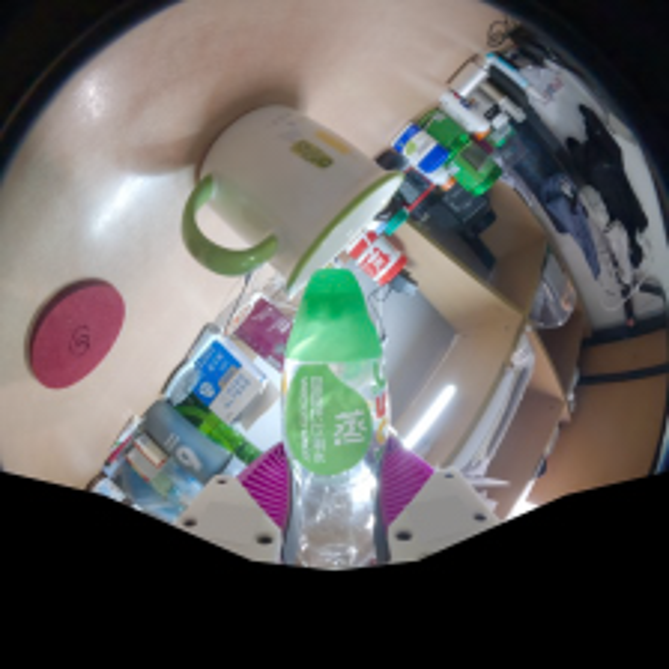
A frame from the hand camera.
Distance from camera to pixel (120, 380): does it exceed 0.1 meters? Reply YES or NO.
YES
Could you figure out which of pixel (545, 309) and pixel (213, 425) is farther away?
pixel (545, 309)
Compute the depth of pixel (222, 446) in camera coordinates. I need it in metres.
0.461 meters
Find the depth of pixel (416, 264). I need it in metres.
0.622 meters
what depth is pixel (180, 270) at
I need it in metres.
0.188 meters
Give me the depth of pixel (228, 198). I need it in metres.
0.110 meters
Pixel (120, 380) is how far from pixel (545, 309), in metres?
0.895 meters
